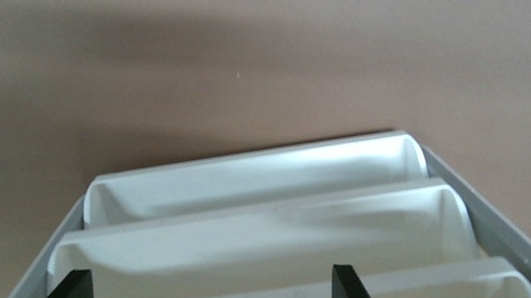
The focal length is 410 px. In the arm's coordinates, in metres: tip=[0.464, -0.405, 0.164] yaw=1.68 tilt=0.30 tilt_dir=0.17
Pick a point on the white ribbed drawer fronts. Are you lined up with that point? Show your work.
White ribbed drawer fronts: at (263, 228)
Going straight down, the gripper lands at: (222, 120)
Gap right in the picture ≈ 0.026 m
Gap up in the picture ≈ -0.038 m
Picture right, in the arm's axes = (cos(yaw), sin(yaw)) = (cos(1.68), sin(1.68)) = (-0.109, 0.994)
Picture up, in the arm's axes = (-sin(yaw), cos(yaw)) = (-0.994, -0.109)
Move = gap right × picture right + gap up × picture up = 0.026 × (-0.109, 0.994) + (-0.038) × (-0.994, -0.109) = (0.035, 0.030) m
Target = tip + move = (0.464, -0.405) + (0.035, 0.030) = (0.499, -0.375) m
Length of the move = √(0.035² + 0.030²) = 0.046 m
Lined up (within 0.02 m)? 0.046 ≥ 0.02, so no
